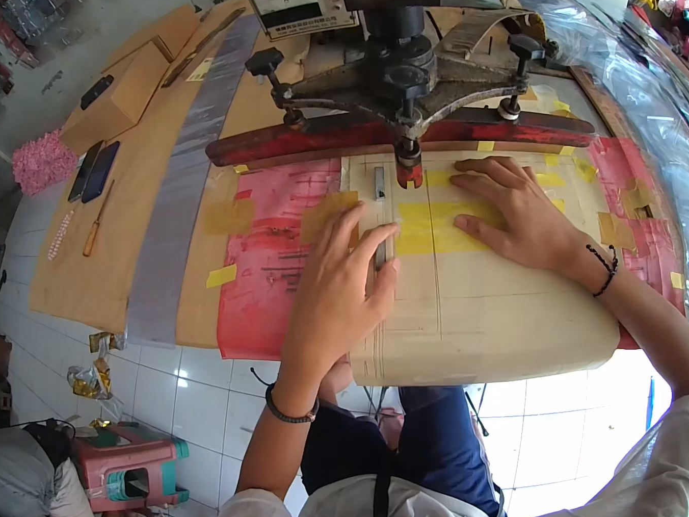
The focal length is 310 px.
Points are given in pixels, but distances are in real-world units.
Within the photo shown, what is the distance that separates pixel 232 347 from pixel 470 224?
11.33 inches

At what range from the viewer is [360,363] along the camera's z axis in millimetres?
297

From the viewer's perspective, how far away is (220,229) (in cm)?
37.7

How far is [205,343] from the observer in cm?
32.5

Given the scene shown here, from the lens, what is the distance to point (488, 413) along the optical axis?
0.947 meters

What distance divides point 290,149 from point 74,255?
1.549 feet

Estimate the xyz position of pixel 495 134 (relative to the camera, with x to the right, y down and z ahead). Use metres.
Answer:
(0.172, -0.140, 0.304)

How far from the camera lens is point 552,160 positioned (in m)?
0.328

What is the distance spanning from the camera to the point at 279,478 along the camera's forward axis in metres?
0.303

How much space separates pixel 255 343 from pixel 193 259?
14.4 cm

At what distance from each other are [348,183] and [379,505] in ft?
1.533

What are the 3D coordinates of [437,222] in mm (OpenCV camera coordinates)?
(101, -39, 327)

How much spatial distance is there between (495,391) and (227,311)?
1.013 metres

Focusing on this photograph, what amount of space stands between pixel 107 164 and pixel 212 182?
351 mm

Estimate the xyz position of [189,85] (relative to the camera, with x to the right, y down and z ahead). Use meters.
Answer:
(-0.336, -0.387, 0.554)

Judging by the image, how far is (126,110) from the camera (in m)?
0.526

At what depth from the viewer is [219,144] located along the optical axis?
0.351 metres

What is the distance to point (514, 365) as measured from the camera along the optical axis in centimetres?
27.5
